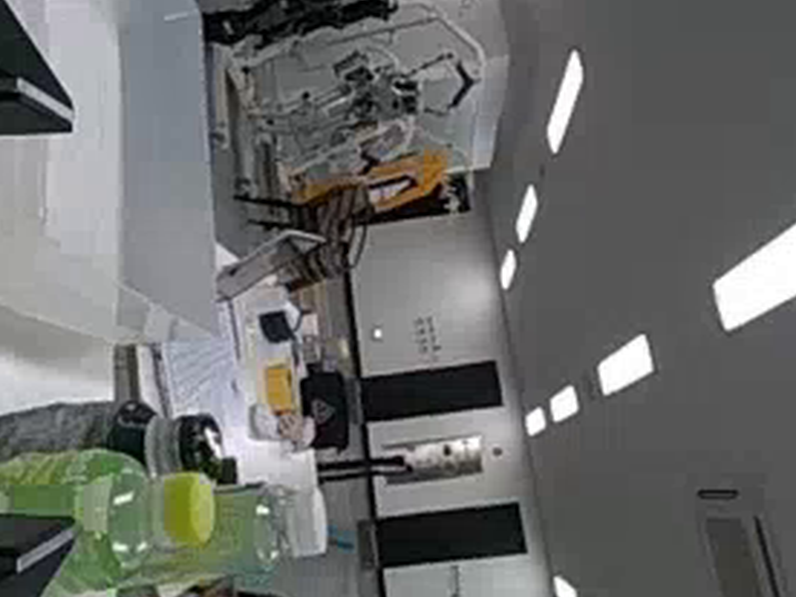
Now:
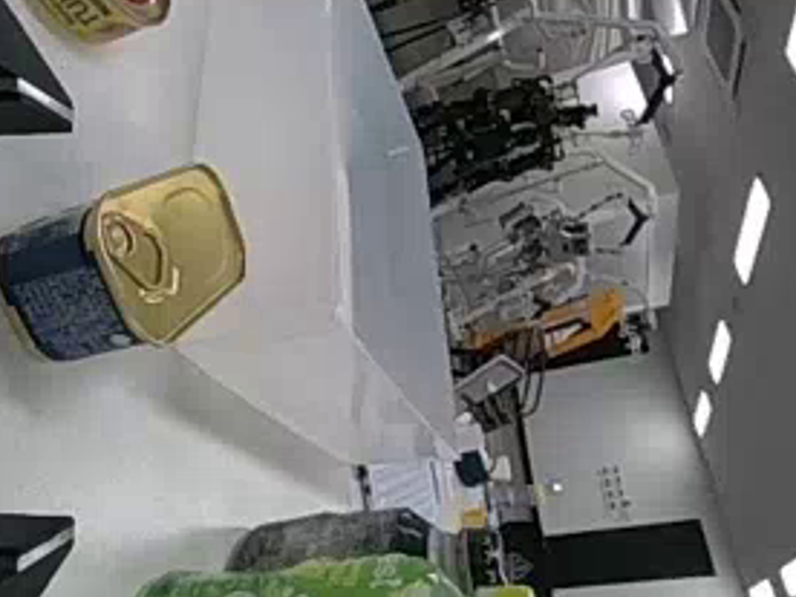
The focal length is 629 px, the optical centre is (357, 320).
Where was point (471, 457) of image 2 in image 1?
[274, 317]
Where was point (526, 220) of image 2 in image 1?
[357, 72]
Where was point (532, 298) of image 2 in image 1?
[360, 154]
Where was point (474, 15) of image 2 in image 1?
out of view
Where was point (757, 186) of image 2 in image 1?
[573, 58]
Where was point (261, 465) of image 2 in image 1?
out of view
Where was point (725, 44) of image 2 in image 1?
out of view
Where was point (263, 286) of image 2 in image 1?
out of view
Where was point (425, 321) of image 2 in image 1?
[194, 205]
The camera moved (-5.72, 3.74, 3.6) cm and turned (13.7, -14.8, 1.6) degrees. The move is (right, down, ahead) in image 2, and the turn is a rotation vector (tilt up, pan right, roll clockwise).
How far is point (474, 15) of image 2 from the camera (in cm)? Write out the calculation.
Match in image 1: out of view, so can't triangulate
Depth by eye ≈ 337.0 cm
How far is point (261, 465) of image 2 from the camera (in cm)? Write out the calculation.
Match in image 1: out of view, so can't triangulate
Depth by eye ≈ 36.6 cm
